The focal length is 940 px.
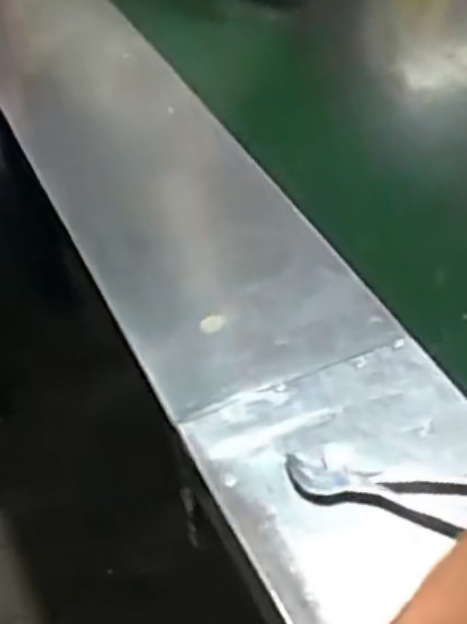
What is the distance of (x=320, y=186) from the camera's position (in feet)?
6.904

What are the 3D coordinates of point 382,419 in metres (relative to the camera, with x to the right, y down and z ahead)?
(0.118, 0.087, 0.764)

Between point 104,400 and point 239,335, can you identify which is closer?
point 239,335

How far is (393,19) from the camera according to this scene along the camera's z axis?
1857 millimetres

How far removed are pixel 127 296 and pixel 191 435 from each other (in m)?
0.174

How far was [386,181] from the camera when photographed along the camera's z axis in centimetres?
218.1

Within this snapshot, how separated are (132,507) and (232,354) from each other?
2.307ft

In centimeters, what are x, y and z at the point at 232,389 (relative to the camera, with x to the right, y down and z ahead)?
(-0.1, 6.6, 79.6)

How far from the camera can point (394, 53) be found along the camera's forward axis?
193.0 centimetres

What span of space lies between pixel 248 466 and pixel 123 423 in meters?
0.783

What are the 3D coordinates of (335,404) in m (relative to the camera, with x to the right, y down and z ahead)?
(0.083, 0.075, 0.778)

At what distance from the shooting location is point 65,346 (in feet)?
4.512

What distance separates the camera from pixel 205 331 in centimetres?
84.8

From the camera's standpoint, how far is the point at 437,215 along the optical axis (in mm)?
2270

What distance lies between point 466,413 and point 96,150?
71.2 centimetres

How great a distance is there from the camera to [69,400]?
143.1cm

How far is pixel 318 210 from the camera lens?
2.169 m

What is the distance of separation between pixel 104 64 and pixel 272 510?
0.787m

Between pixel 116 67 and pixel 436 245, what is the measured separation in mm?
1224
